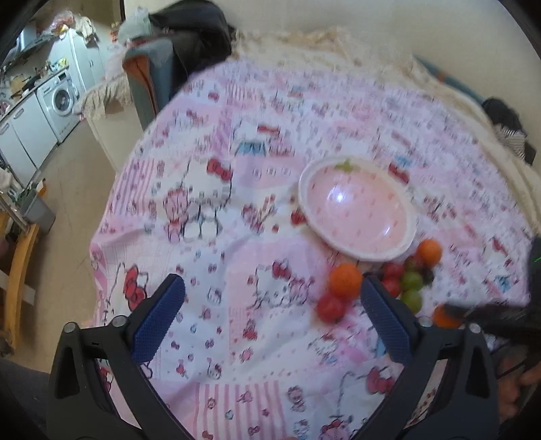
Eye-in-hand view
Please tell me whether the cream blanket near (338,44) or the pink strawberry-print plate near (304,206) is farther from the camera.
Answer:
the cream blanket
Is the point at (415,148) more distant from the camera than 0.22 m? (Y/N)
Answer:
Y
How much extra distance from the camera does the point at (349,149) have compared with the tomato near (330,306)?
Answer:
0.169 m
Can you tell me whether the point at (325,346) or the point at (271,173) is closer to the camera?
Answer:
the point at (325,346)
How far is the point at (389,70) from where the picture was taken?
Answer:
0.873 m
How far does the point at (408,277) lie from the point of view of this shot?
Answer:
0.219 m
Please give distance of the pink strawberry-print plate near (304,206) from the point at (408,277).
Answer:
0.169 m
